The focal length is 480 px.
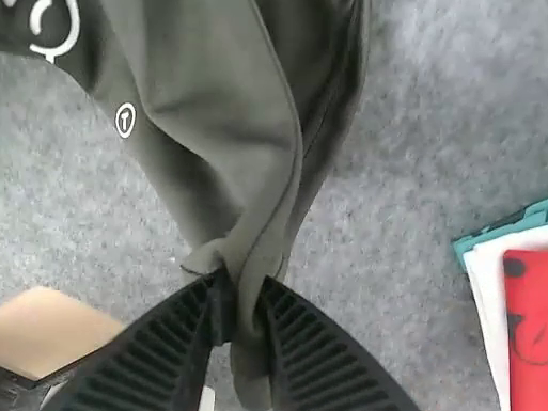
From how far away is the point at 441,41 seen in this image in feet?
0.680

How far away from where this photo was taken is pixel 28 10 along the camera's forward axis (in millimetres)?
191

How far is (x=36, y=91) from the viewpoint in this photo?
0.209 m

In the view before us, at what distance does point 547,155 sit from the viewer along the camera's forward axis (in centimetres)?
22.6

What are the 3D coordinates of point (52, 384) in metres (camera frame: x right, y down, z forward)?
(-0.118, 0.096, 0.259)

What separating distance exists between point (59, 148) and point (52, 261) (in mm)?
55

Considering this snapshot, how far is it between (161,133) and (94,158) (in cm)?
4.0

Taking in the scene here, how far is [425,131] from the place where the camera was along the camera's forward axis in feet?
0.722

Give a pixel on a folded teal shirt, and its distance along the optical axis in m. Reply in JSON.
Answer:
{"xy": [527, 222], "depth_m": 0.225}

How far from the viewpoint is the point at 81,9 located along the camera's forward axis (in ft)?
0.618

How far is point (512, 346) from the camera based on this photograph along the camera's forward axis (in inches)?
8.67

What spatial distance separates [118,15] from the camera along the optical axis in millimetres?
188

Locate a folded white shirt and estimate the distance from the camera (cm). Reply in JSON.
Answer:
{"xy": [488, 313], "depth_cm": 22.7}

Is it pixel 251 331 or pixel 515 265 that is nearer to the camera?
pixel 251 331

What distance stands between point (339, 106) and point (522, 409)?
6.45 inches

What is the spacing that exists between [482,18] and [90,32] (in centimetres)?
16.2

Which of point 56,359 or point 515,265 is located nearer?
point 515,265

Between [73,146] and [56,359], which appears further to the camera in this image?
[56,359]

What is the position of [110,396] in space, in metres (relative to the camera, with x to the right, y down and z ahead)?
(-0.028, 0.033, 0.084)
